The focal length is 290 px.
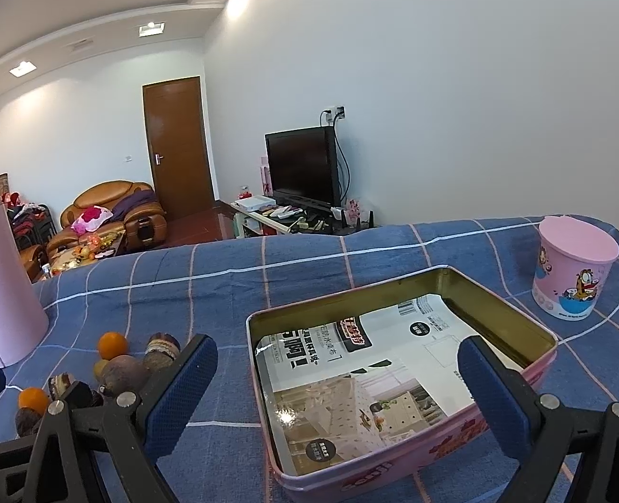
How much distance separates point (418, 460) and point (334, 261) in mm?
221

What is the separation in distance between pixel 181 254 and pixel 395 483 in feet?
1.07

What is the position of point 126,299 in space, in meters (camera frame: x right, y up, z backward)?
(-0.231, -0.058, -0.312)

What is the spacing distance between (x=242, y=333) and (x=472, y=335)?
0.22 m

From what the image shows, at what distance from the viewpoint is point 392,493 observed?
0.12 metres

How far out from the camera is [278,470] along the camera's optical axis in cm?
10.8

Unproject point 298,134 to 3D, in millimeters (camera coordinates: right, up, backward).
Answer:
(-76, 708, -1676)

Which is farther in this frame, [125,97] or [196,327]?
[125,97]

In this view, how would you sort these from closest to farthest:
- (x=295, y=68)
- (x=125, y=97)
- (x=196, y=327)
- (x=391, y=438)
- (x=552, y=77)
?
(x=391, y=438) < (x=196, y=327) < (x=552, y=77) < (x=295, y=68) < (x=125, y=97)

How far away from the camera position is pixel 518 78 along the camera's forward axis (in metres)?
0.68

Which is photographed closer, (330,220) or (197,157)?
(330,220)

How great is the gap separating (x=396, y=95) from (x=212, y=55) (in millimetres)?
3326

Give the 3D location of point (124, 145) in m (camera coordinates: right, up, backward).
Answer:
(-2.633, 1.465, -3.328)

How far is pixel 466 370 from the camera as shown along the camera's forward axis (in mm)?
90

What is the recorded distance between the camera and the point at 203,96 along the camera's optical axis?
375.4cm

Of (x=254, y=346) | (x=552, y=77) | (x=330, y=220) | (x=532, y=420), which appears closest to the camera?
(x=532, y=420)

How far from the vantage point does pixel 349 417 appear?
7.07 inches

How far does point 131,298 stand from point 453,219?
117.8cm

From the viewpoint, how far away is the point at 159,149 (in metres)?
3.63

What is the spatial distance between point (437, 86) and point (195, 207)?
388.8 cm

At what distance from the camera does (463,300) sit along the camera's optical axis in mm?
255

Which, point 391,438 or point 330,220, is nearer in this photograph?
point 391,438

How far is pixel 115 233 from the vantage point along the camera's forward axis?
81.49 inches
